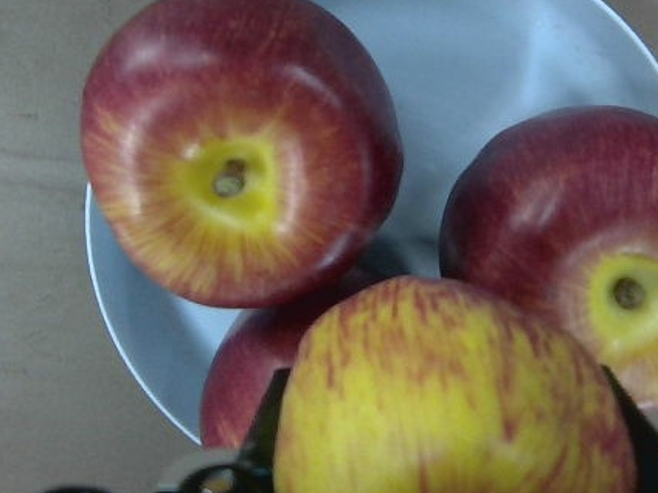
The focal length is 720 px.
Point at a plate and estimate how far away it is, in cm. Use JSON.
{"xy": [509, 20], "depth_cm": 20.9}
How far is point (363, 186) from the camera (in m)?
0.161
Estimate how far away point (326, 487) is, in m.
0.109
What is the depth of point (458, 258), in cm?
18.2
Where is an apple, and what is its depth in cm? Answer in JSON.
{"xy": [455, 408], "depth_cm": 11.0}
